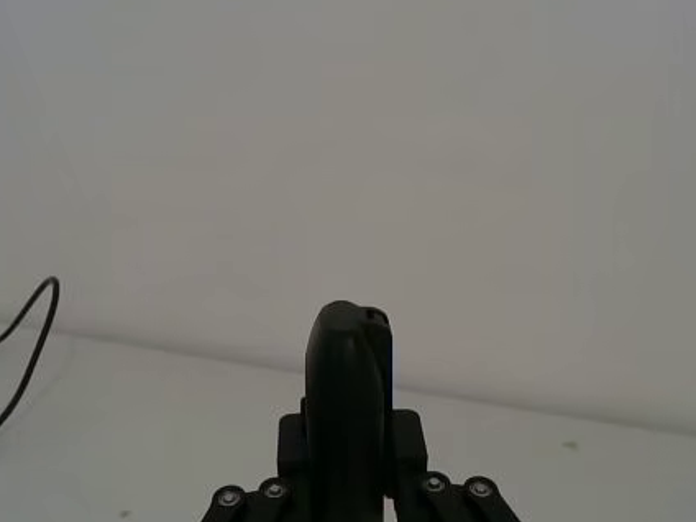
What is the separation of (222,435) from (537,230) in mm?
249

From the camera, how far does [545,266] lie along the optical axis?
0.450 m

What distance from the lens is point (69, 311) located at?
0.555 meters

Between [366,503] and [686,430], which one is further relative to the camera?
[686,430]

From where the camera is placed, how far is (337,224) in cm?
47.2

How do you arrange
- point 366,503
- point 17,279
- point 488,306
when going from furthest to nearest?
point 17,279 → point 488,306 → point 366,503

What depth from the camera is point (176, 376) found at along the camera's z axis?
46.0 centimetres

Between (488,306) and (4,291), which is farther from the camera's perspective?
(4,291)

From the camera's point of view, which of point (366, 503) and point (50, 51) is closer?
point (366, 503)

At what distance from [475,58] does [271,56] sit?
0.133 metres

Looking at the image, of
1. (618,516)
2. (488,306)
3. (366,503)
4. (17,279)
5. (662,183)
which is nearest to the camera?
(366,503)

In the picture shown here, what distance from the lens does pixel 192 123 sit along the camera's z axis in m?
0.467

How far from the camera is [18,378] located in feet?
1.462

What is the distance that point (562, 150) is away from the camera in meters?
0.421

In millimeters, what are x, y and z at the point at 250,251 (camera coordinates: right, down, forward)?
(-75, -7, 495)

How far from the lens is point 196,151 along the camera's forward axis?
0.474m

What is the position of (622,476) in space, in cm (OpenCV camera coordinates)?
(16.6, 13.1, 38.8)

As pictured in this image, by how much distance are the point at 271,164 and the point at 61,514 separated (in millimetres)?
264

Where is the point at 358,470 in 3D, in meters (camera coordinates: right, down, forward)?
(0.002, 0.050, 0.151)

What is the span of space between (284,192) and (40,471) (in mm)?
244

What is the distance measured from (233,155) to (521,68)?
0.666 feet

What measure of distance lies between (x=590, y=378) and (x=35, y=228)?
45.7cm

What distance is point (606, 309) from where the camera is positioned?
45.1cm
